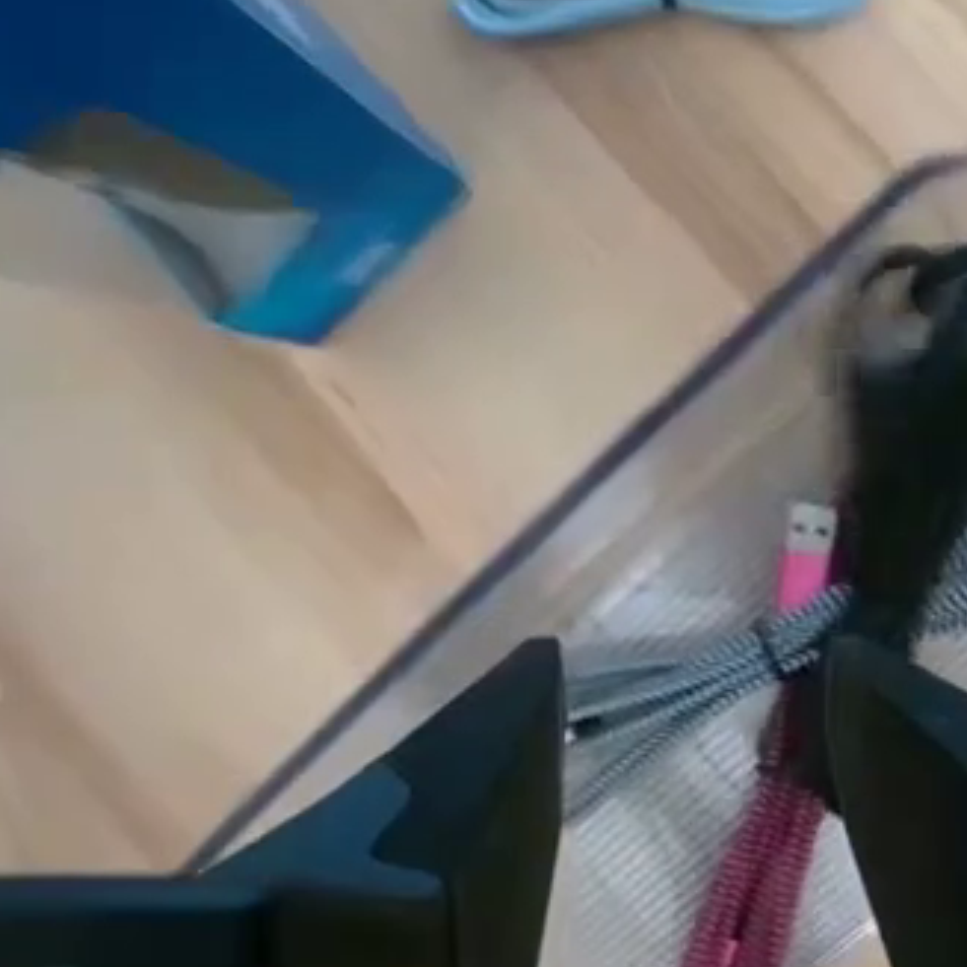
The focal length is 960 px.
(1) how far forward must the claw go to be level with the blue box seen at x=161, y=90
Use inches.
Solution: Roughly 2.8 in
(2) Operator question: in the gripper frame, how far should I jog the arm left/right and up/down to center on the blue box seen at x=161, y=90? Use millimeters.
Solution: Left 84 mm / up 65 mm
